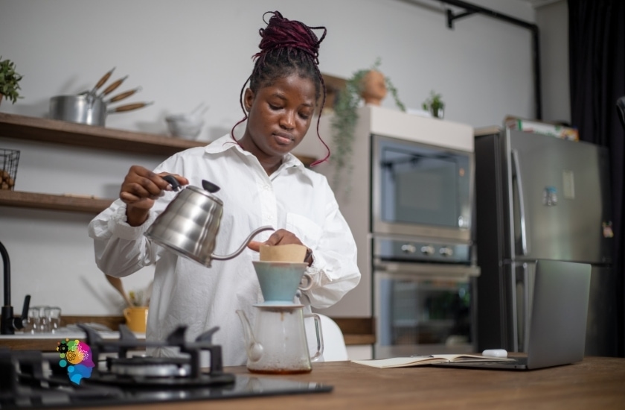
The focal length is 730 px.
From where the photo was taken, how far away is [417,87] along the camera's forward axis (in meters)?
4.29

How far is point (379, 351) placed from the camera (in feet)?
10.5

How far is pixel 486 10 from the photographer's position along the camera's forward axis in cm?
448

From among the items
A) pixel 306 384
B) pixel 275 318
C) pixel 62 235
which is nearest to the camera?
pixel 306 384

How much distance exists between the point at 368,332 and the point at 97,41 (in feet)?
5.58

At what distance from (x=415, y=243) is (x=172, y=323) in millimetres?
1963

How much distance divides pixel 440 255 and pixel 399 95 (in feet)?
3.62

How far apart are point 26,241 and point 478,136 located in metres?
2.30

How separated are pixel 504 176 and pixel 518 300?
2.07 ft

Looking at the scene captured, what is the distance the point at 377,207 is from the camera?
10.9ft

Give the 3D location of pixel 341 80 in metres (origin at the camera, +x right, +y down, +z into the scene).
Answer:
(0.15, -0.65, 3.85)

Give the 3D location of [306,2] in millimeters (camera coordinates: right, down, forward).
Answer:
(-33, -1058, 3832)

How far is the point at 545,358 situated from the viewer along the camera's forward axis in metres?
1.43

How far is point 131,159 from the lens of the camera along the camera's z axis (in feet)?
10.5

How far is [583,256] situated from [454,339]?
92cm

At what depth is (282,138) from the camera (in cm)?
164

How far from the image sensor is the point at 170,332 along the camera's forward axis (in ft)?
5.32

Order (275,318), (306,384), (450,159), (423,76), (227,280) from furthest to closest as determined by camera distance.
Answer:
(423,76) > (450,159) > (227,280) > (275,318) > (306,384)

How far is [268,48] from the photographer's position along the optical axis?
1.66 metres

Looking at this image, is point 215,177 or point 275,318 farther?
point 215,177

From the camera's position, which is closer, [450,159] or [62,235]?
[62,235]

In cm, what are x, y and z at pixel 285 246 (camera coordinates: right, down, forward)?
(-5, 7, 121)

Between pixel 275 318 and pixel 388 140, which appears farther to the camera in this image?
pixel 388 140
